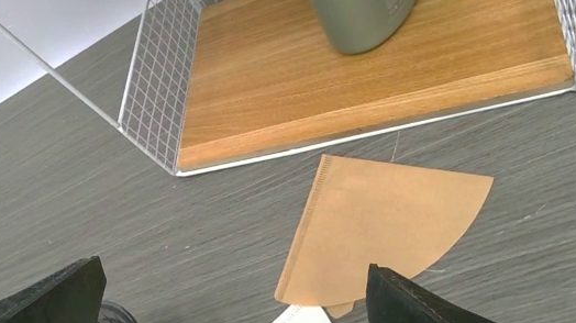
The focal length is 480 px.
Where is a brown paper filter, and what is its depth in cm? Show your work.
Location: (388, 213)
Endpoints: (305, 211), (439, 257)
Apparent size = √((439 − 305)² + (257 − 211)²) = 142 px
Actual size ≈ 9.7 cm
Depth = focal length × actual size / apparent size = 480 × 9.7 / 142 = 32.8 cm
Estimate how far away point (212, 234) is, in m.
0.38
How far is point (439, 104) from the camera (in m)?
0.32
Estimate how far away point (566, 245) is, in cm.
25.8
